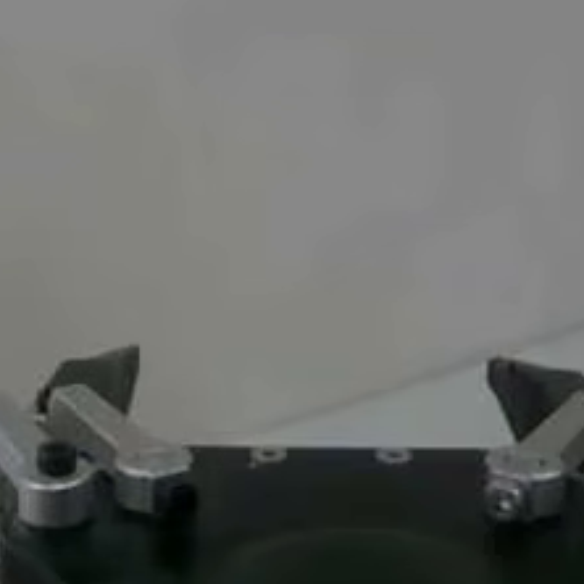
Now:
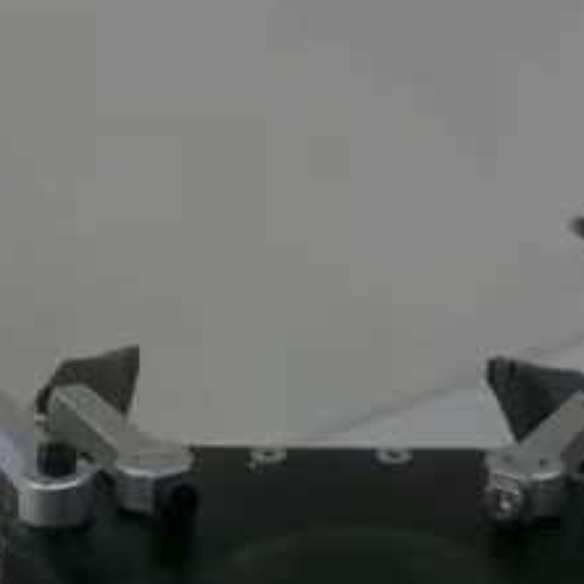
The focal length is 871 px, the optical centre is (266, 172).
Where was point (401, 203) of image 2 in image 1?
[416, 176]
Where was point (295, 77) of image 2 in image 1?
[315, 43]
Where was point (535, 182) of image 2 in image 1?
[553, 160]
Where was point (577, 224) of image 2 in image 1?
out of view
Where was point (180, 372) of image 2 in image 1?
[184, 338]
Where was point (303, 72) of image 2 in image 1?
[323, 38]
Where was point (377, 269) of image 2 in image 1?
[388, 242]
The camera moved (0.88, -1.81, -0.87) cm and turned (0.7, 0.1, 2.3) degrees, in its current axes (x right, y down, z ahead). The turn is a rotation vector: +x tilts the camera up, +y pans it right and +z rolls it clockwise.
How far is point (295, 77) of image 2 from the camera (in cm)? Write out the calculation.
Same point in image 1: (315, 43)
Lens distortion: small
With the camera's turn undone = (315, 43) rotated by (-0.7, -0.1, -2.3) degrees = (308, 52)
Shift in y = 52 - 77 = -25 px
Pixels from centre = 52 - 172 = -120 px
Depth = (focal length * move down - pixels from centre * move ahead) / shift = (871 * (-1.81) - (-120) * (-0.87)) / (-25) = (-1576.51 - 104.4) / (-25) = -1680.91 / (-25) = 67.2 cm
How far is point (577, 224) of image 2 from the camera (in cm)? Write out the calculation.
Same point in image 1: out of view, so can't triangulate
Depth by eye ≈ 61.1 cm
